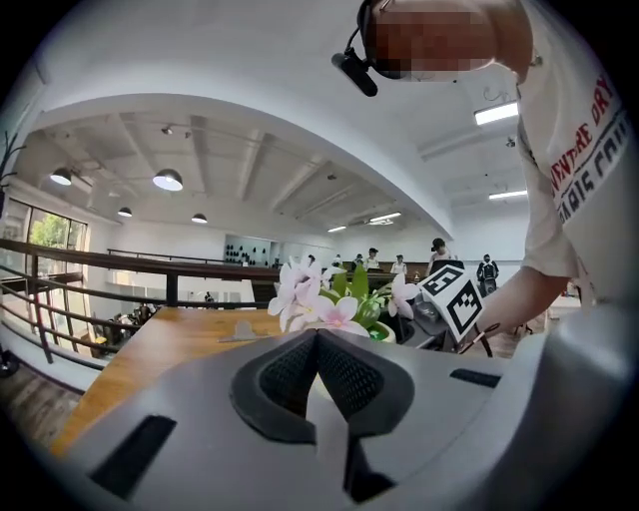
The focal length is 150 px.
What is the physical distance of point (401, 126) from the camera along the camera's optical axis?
208.1 cm

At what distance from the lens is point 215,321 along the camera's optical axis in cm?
54.6

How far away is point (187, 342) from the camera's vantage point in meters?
0.34

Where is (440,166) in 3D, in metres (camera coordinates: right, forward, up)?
(2.906, 2.669, 2.104)

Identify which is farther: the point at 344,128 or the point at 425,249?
the point at 425,249

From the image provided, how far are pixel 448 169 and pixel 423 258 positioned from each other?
3.26 metres

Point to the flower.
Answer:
(325,298)

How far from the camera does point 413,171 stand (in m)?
2.33

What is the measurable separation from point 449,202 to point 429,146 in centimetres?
246.3

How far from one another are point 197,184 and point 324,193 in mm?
4614

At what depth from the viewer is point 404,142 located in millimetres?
2217

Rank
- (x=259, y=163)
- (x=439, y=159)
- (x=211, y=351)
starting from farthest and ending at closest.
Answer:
(x=259, y=163), (x=439, y=159), (x=211, y=351)

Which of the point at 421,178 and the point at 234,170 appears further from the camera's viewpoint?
the point at 234,170

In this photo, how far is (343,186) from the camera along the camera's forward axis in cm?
444.0

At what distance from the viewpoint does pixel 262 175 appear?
435.1cm

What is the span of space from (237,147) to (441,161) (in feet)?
16.10

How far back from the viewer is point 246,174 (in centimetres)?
412.9

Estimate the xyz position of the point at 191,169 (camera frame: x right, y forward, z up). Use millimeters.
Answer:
(-3826, 3390, 2601)
